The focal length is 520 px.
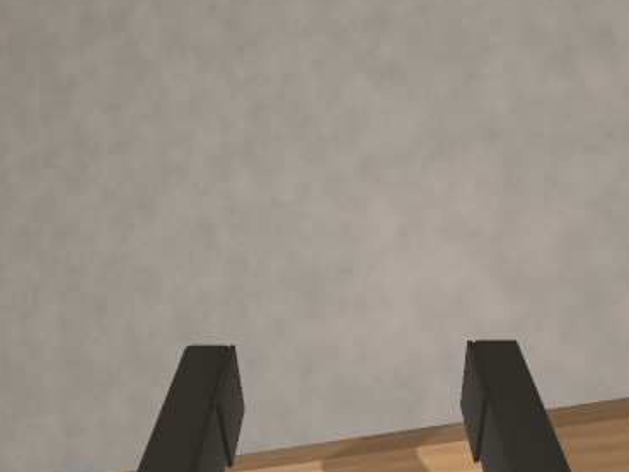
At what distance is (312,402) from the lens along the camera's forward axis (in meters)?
0.845

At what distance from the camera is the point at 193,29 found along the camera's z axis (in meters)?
1.012

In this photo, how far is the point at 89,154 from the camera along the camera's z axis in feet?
3.514

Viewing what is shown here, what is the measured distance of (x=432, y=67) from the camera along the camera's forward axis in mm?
828

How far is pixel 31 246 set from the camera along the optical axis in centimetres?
109.8

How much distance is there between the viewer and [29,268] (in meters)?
1.093

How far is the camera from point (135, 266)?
3.280ft

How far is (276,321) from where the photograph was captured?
0.883 metres
